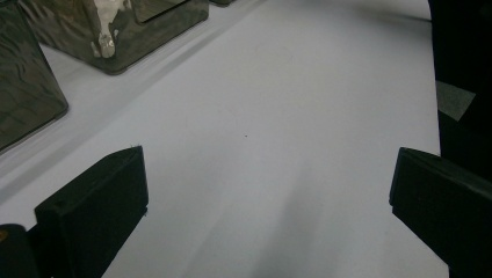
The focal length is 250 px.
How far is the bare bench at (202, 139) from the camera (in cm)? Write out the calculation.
Physical span ≈ 31.1 cm
Edges: (26, 139), (438, 139)
Apparent span = 438 − 26 = 412 px
Depth = focal length × physical span ÷ apparent span = 250 × 31.1 ÷ 412 = 18.9 cm
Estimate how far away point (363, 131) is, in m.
0.208
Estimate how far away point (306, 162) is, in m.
0.180
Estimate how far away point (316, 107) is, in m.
0.220
